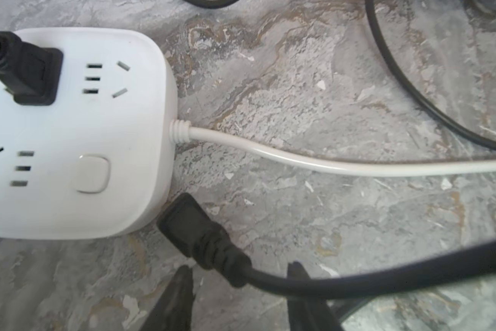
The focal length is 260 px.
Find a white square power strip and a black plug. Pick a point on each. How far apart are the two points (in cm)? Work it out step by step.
White square power strip: pixel (64, 169), depth ≈ 11.2 cm
Black plug: pixel (26, 65), depth ≈ 10.9 cm
Gap across the image ≈ 4.4 cm
Depth gap = 11.2 - 10.9 = 0.3 cm
Total distance = sqrt(gap across the image^2 + depth gap^2) = sqrt(4.4^2 + 0.3^2) = 4.4 cm
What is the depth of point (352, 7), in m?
0.168
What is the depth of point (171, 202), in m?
0.136
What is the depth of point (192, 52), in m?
0.159
